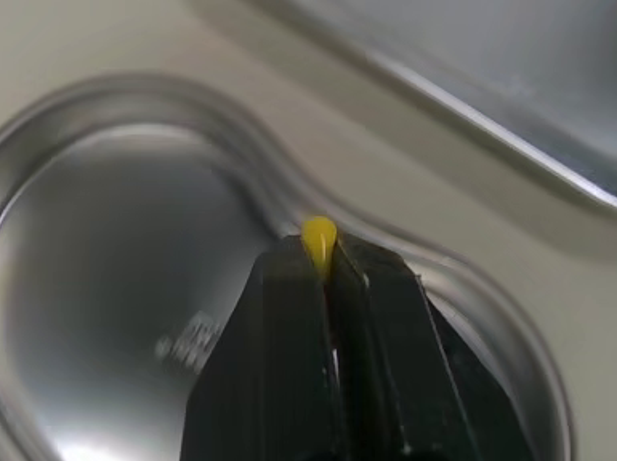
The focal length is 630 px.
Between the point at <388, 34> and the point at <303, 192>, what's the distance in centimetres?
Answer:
~5.6 cm
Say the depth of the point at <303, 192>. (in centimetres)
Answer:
Depth: 17.6 cm.
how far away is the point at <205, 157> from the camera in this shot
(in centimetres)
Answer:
18.4 cm.
